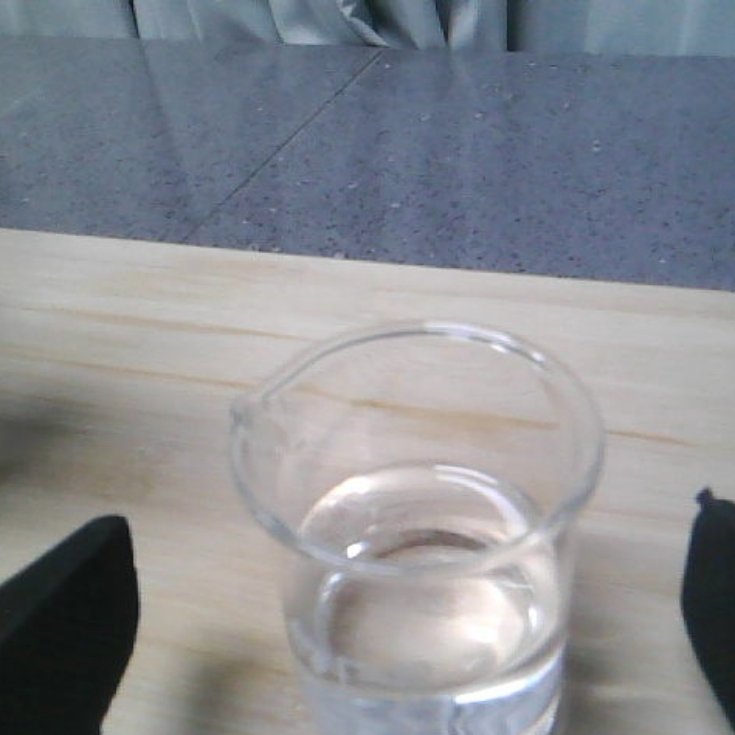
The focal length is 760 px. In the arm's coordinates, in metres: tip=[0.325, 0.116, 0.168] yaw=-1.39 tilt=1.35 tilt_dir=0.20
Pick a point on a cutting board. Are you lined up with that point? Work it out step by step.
Cutting board: pixel (81, 363)
Going straight down, the gripper lands at: (434, 674)
Offset right in the image ~ -0.096 m
Offset up in the image ~ 0.102 m
Image right, in the arm's axes = (cos(yaw), sin(yaw)) = (cos(-1.39), sin(-1.39)) = (0.180, -0.984)
Image up, in the arm's axes = (-sin(yaw), cos(yaw)) = (0.984, 0.180)
Move = offset right * image right + offset up * image up = -0.096 * (0.180, -0.984) + 0.102 * (0.984, 0.180) = (0.083, 0.113) m
Target = tip + move = (0.325, 0.116) + (0.083, 0.113) = (0.408, 0.229) m
Distance to move = sqrt(0.083**2 + 0.113**2) = 0.140 m
Lined up (within 0.02 m)? 0.140 >= 0.02, so no
